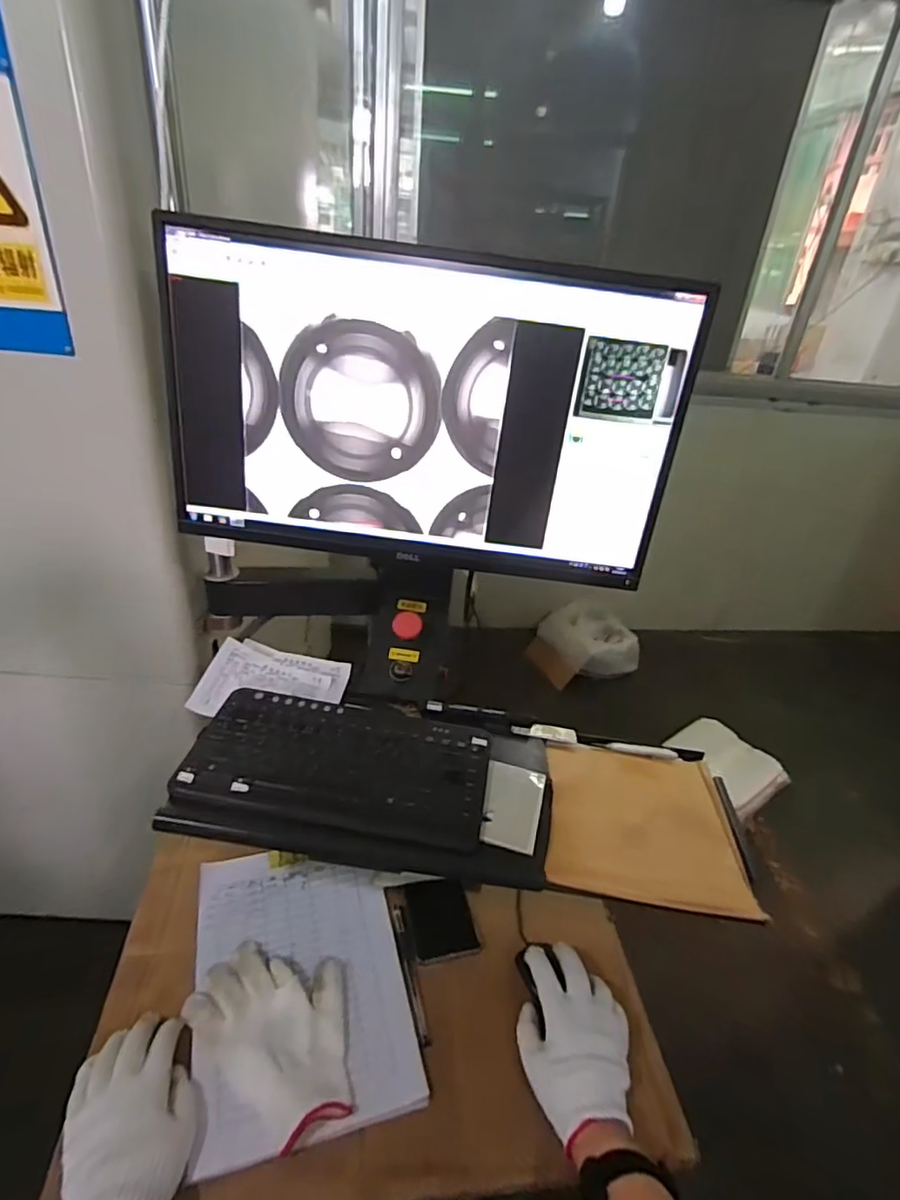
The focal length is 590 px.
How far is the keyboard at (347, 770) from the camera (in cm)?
64.6
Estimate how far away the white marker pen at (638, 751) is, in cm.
72.3
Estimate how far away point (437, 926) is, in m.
0.69
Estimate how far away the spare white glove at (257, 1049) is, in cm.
59.0
